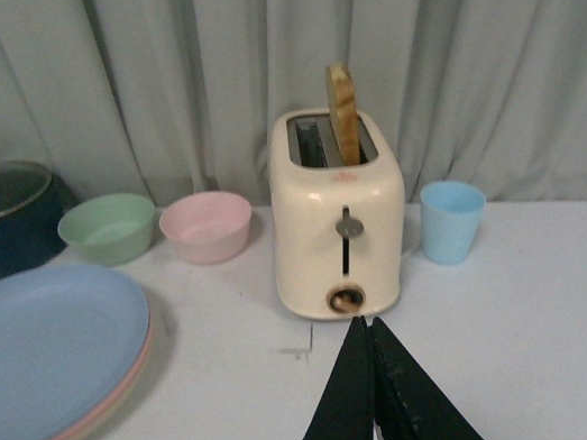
Q: Point to a toaster, then give the depth in metres.
A: (337, 214), 0.407 m
